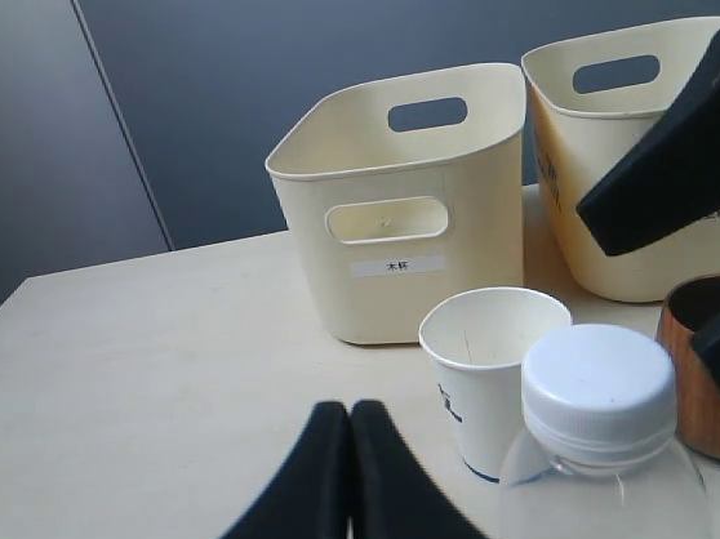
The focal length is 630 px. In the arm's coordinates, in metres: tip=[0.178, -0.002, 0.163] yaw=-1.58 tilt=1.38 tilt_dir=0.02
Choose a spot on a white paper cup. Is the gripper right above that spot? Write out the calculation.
White paper cup: at (492, 374)
Spot straight below the gripper: below the picture
Offset right in the picture ≈ 0.053 m
Offset up in the picture ≈ 0.156 m
Picture right, in the arm's axes = (cos(yaw), sin(yaw)) = (cos(-1.58), sin(-1.58)) = (-0.009, -1.000)
Picture up, in the arm's axes = (-sin(yaw), cos(yaw)) = (1.000, -0.009)
Move = offset right × picture right + offset up × picture up = 0.053 × (-0.009, -1.000) + 0.156 × (1.000, -0.009) = (0.156, -0.054) m
Goal = tip + move = (0.178, -0.002) + (0.156, -0.054) = (0.334, -0.056) m
Distance to move = √(0.156² + (-0.054)²) = 0.165 m
Lined up (within 0.02 m)? 0.165 ≥ 0.02, so no
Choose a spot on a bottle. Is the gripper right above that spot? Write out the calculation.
Bottle: at (598, 427)
Spot straight below the gripper: below the picture
Offset right in the picture ≈ 0.061 m
Offset up in the picture ≈ 0.042 m
Picture right, in the arm's axes = (cos(yaw), sin(yaw)) = (cos(-1.58), sin(-1.58)) = (-0.009, -1.000)
Picture up, in the arm's axes = (-sin(yaw), cos(yaw)) = (1.000, -0.009)
Move = offset right × picture right + offset up × picture up = 0.061 × (-0.009, -1.000) + 0.042 × (1.000, -0.009) = (0.041, -0.061) m
Goal = tip + move = (0.178, -0.002) + (0.041, -0.061) = (0.219, -0.063) m
Distance to move = √(0.041² + (-0.061)²) = 0.073 m
Lined up (within 0.02 m)? 0.073 ≥ 0.02, so no
